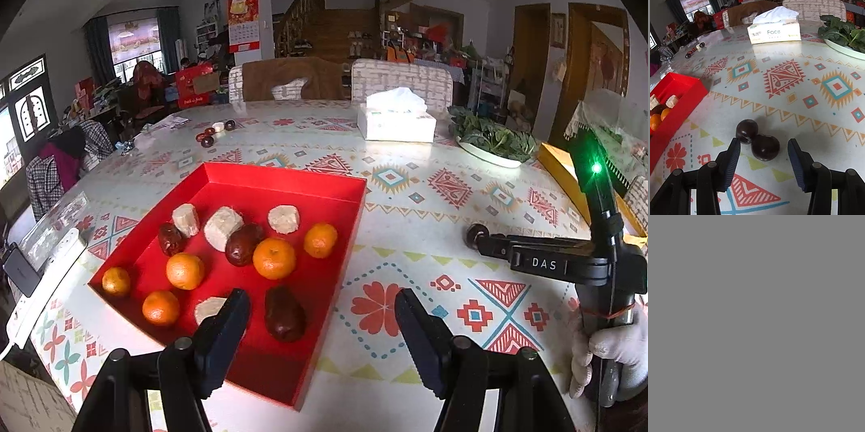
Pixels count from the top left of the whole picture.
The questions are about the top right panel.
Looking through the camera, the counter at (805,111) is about 14.7 centimeters away.
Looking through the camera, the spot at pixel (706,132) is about 16.7 centimeters away.
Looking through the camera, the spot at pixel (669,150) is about 16.2 centimeters away.
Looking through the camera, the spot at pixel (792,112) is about 15.1 centimeters away.
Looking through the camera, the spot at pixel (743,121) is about 13.2 centimeters away.
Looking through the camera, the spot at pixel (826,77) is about 17.5 centimeters away.
